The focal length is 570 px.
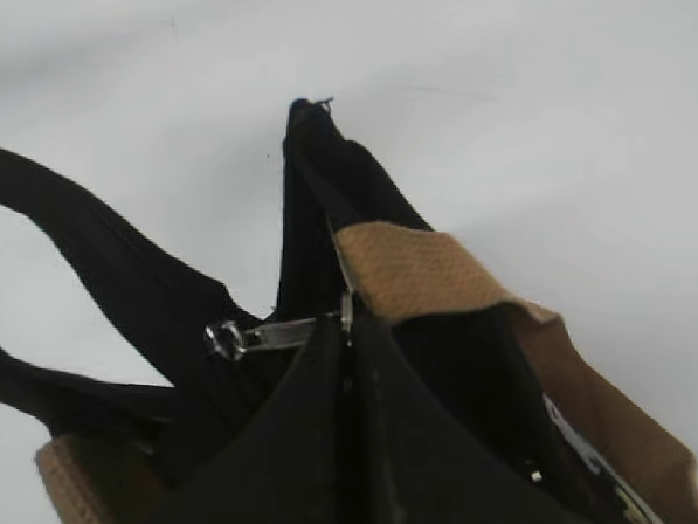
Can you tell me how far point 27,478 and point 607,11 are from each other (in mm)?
428

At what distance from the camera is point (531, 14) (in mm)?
356

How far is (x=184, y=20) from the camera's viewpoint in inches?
15.80

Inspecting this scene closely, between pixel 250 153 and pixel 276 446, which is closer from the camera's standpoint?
pixel 276 446

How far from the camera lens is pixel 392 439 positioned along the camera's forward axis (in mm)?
77

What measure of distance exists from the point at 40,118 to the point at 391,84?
9.46 inches

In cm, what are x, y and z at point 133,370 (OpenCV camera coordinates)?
(-12.0, 6.0, 32.6)

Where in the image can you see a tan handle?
[417,273]

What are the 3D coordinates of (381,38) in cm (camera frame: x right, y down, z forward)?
(2.1, -14.5, 36.9)

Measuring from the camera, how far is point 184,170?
0.36 m

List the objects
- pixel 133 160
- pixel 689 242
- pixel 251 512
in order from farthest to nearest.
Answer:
1. pixel 133 160
2. pixel 689 242
3. pixel 251 512

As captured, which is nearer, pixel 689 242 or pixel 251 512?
pixel 251 512

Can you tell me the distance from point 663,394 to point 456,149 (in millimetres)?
166

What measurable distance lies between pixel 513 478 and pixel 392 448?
1.5 centimetres

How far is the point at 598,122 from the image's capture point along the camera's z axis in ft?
1.07

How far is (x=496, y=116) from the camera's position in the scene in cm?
33.7

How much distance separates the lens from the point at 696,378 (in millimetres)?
274

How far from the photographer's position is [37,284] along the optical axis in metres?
0.35
